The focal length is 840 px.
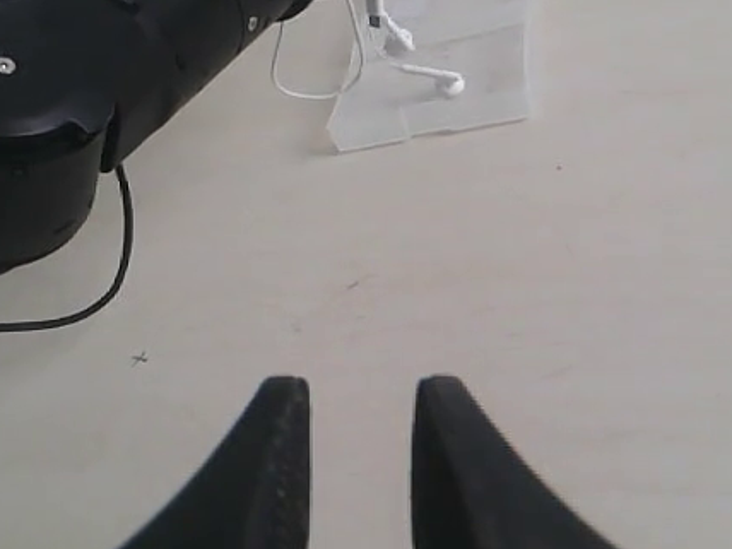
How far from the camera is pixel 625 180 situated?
0.379 m

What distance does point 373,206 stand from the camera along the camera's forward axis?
0.429m

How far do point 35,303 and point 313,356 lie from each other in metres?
0.192

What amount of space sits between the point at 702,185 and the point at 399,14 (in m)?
0.268

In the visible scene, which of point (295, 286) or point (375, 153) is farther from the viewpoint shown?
point (375, 153)

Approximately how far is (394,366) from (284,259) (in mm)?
100

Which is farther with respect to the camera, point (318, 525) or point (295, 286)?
point (295, 286)

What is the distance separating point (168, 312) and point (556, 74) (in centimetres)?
24.1

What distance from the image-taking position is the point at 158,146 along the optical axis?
54.8cm

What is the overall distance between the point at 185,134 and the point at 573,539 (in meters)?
0.502

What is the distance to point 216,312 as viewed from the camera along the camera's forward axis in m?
0.414

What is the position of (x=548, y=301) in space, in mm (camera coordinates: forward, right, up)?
(347, 74, -11)

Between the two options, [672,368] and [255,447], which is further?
[672,368]

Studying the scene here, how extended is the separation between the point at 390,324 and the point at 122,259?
0.180 meters

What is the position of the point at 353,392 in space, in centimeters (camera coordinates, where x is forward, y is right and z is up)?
(35.0, -0.5, -4.8)

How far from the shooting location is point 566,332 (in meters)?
0.333

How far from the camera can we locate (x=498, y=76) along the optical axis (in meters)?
0.468

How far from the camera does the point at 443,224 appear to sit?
1.315 ft

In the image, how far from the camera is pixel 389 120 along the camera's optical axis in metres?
0.474

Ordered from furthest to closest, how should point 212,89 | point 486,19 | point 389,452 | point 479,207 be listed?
point 212,89
point 486,19
point 479,207
point 389,452

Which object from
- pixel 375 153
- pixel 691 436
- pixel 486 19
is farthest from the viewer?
pixel 486 19

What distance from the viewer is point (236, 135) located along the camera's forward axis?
524mm

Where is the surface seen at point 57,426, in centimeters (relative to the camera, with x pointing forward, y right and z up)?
(39.8, -14.3, -7.0)
